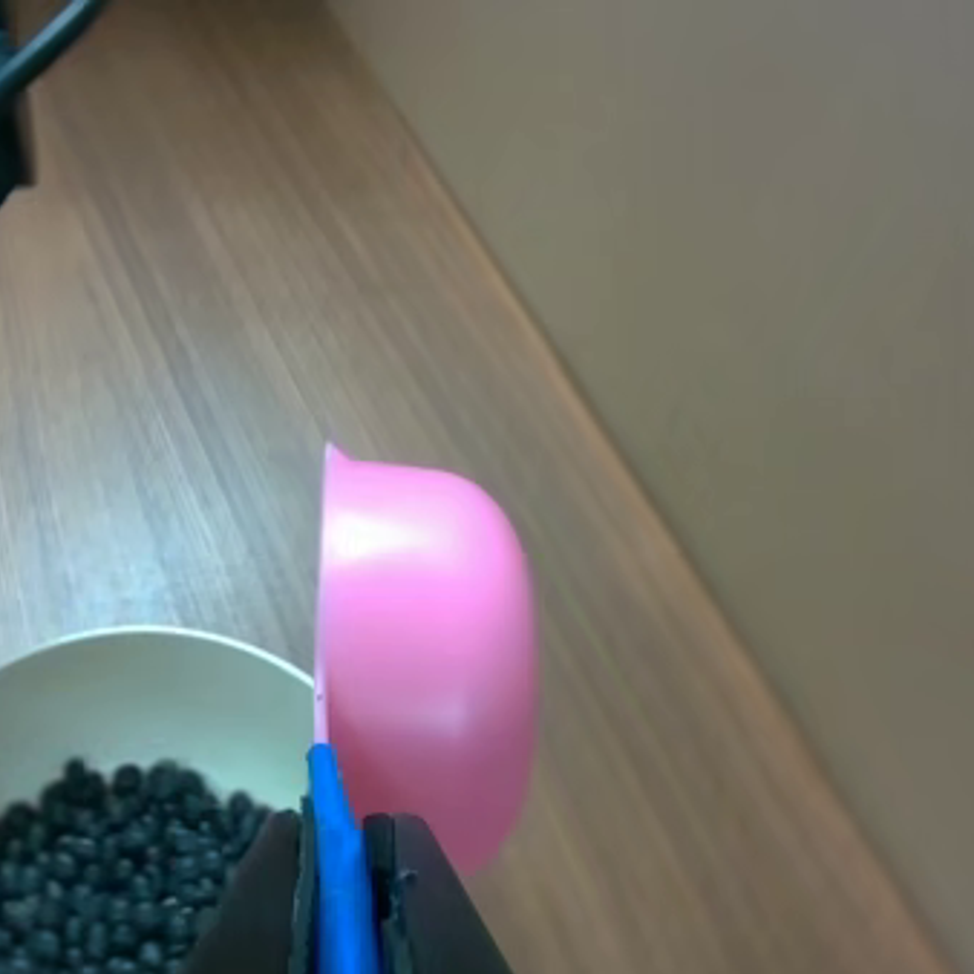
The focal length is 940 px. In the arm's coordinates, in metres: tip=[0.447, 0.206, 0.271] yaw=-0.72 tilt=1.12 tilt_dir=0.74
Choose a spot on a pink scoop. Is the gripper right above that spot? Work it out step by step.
Pink scoop: pixel (401, 704)
Going straight down, the gripper lands at: (348, 860)
Gap right in the picture ≈ 0.011 m
Gap up in the picture ≈ 0.027 m
Picture right, in the arm's axes = (cos(yaw), sin(yaw)) = (cos(-0.72), sin(-0.72)) = (0.752, -0.659)
Picture up, in the arm's axes = (-sin(yaw), cos(yaw)) = (0.659, 0.752)
Move = gap right * picture right + gap up * picture up = 0.011 * (0.752, -0.659) + 0.027 * (0.659, 0.752) = (0.026, 0.013) m
New position = tip + move = (0.447, 0.206) + (0.026, 0.013) = (0.473, 0.219) m
Distance to move = sqrt(0.026^2 + 0.013^2) = 0.029 m
Lined up (within 0.02 m)? 0.029 >= 0.02, so no
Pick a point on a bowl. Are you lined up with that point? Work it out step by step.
Bowl: pixel (133, 693)
Going straight down, the gripper lands at: (348, 860)
Gap right in the picture ≈ -0.031 m
Gap up in the picture ≈ 0.122 m
Picture right, in the arm's axes = (cos(yaw), sin(yaw)) = (cos(-0.72), sin(-0.72)) = (0.752, -0.659)
Picture up, in the arm's axes = (-sin(yaw), cos(yaw)) = (0.659, 0.752)
Move = gap right * picture right + gap up * picture up = -0.031 * (0.752, -0.659) + 0.122 * (0.659, 0.752) = (0.057, 0.112) m
New position = tip + move = (0.447, 0.206) + (0.057, 0.112) = (0.504, 0.318) m
Distance to move = sqrt(0.057^2 + 0.112^2) = 0.126 m
Lined up (within 0.02 m)? 0.126 >= 0.02, so no
